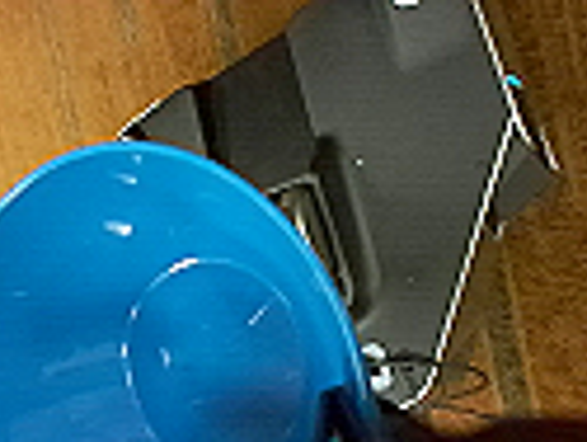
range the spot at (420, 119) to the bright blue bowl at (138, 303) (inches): 15.3
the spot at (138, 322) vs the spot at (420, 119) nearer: spot at (138, 322)
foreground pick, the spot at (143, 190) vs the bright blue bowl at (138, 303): spot at (143, 190)
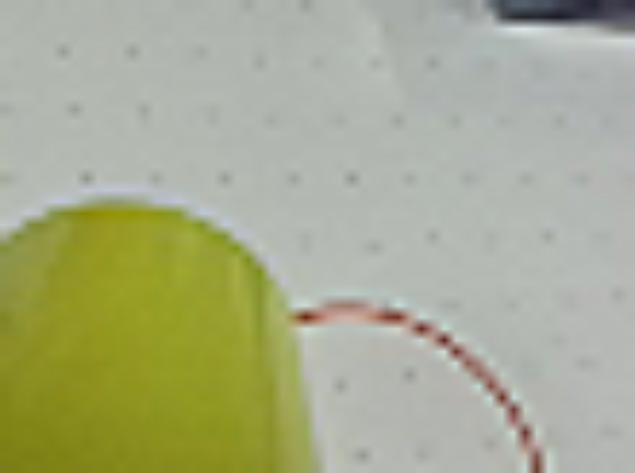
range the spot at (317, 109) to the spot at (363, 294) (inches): 3.0
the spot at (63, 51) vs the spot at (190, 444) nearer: spot at (190, 444)
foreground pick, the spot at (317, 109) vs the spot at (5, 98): spot at (5, 98)
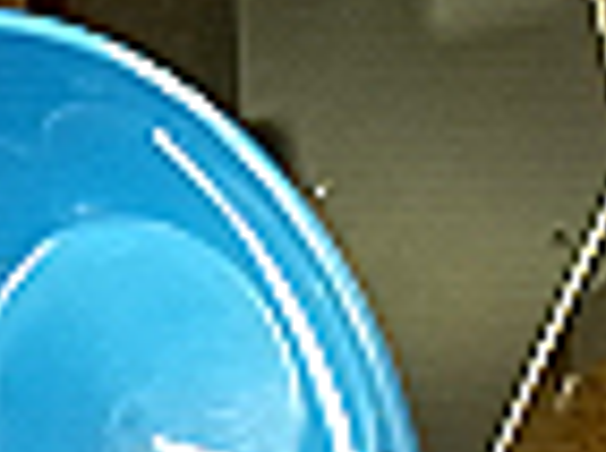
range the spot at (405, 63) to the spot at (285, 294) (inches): 13.8
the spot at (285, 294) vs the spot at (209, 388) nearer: spot at (285, 294)
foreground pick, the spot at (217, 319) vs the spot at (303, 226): spot at (303, 226)
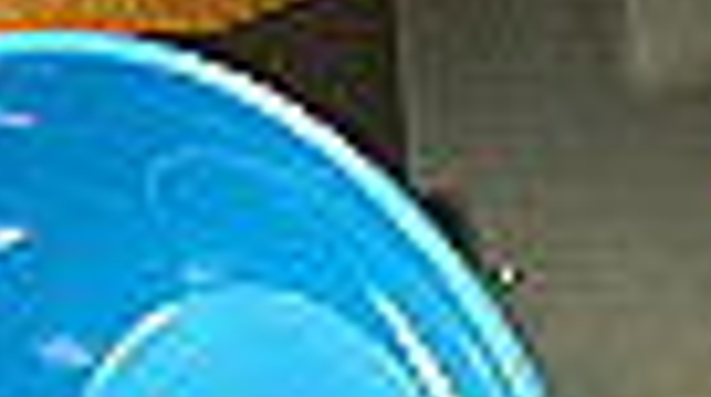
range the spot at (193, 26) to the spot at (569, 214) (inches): 24.9
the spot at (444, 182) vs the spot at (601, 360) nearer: spot at (601, 360)
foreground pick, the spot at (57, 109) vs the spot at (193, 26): spot at (57, 109)
